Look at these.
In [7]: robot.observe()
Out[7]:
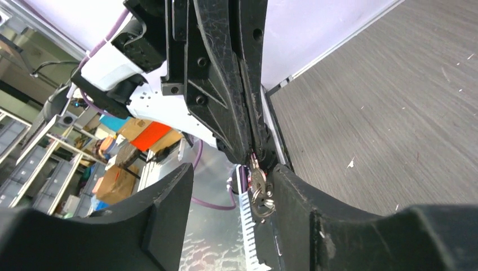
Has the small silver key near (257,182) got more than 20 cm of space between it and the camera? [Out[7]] no
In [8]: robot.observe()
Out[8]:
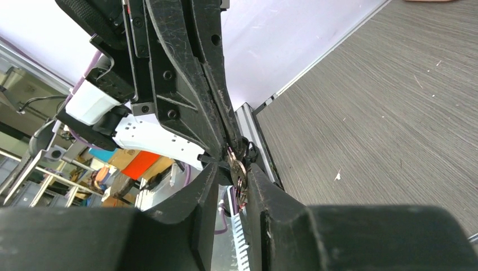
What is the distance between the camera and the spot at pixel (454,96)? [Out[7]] 36.2 cm.
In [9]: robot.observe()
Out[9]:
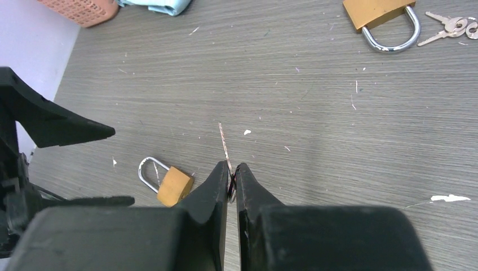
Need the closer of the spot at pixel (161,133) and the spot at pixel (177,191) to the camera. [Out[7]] The spot at pixel (177,191), I think.
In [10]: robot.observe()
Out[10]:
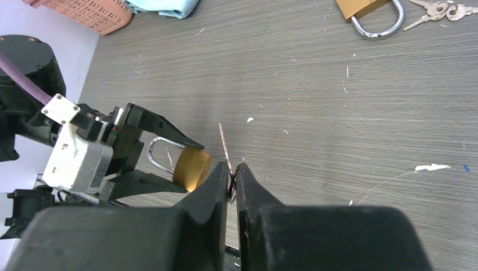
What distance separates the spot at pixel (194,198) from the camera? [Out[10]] Somewhere near 8.7 cm.
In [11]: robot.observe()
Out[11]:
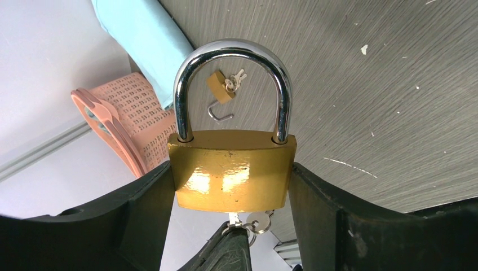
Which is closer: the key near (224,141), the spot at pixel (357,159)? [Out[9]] The spot at pixel (357,159), I think.
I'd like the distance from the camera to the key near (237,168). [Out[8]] Approximately 14.2 cm.
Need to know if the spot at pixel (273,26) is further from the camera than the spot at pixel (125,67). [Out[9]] no
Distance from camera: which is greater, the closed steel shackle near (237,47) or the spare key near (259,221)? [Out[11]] Probably the spare key.
